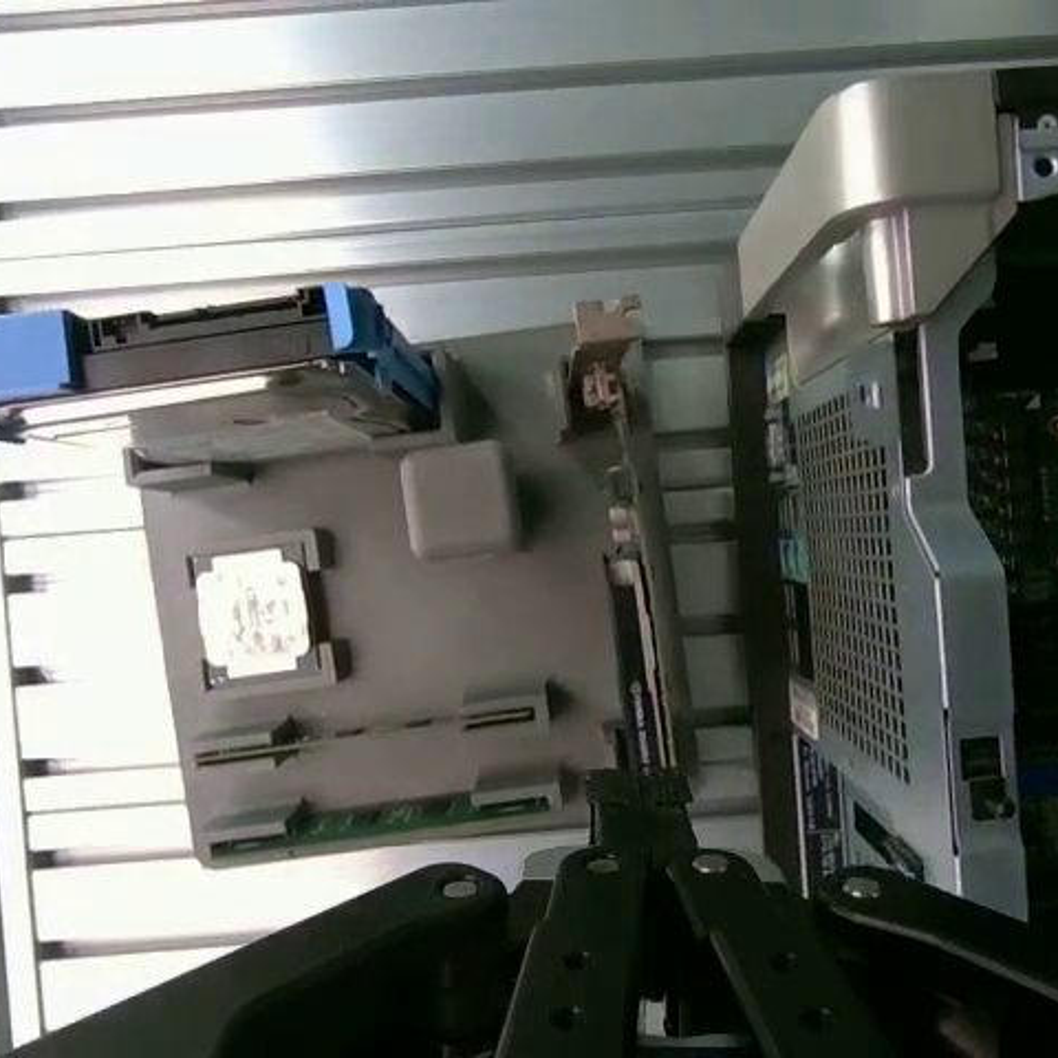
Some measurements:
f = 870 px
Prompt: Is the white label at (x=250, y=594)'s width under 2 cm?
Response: No.

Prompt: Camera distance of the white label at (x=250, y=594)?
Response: 34.8 cm.

